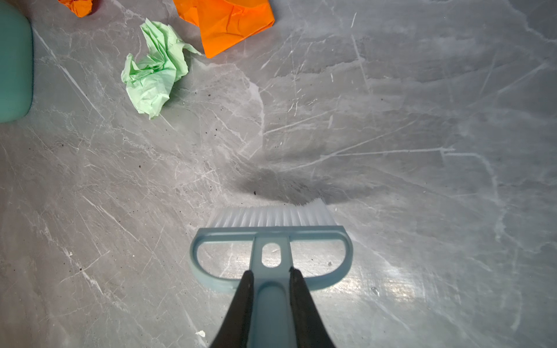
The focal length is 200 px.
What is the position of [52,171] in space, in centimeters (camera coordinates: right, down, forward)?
(-35.4, 0.6, 31.6)

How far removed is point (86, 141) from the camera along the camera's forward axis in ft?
0.944

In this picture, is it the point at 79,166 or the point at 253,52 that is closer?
the point at 253,52

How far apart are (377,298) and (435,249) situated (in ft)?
0.197

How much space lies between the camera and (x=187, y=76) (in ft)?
0.747

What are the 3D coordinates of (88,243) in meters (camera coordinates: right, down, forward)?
(-0.270, 0.105, 0.288)

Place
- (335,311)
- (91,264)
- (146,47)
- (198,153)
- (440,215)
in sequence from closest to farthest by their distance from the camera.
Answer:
(440,215) → (335,311) → (198,153) → (146,47) → (91,264)

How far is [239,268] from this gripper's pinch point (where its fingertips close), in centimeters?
12.9

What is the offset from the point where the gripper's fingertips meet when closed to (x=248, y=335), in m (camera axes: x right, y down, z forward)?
(-0.006, -0.003, -0.035)

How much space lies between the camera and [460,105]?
147mm

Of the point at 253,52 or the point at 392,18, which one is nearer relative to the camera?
the point at 392,18

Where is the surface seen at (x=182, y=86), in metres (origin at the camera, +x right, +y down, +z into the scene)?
(-0.104, -0.089, 0.230)

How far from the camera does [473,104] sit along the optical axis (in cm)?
14.4

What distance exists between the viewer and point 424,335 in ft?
0.510

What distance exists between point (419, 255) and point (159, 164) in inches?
11.01

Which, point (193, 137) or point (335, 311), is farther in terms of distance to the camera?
point (193, 137)

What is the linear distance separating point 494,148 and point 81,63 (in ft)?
1.593

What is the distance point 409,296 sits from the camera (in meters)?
0.158

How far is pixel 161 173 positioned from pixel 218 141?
89mm

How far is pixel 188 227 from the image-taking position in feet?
0.752

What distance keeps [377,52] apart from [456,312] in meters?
0.202

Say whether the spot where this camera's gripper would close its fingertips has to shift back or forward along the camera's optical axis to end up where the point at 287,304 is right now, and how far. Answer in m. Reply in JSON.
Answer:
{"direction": "back", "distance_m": 0.024}

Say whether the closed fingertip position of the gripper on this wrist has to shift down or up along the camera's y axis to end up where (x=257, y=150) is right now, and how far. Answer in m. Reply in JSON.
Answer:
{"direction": "up", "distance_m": 0.067}

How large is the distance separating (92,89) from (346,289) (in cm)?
40.2

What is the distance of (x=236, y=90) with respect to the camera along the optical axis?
20.7 cm

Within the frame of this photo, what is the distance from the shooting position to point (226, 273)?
214mm

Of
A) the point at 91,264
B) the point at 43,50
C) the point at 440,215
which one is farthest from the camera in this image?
the point at 43,50
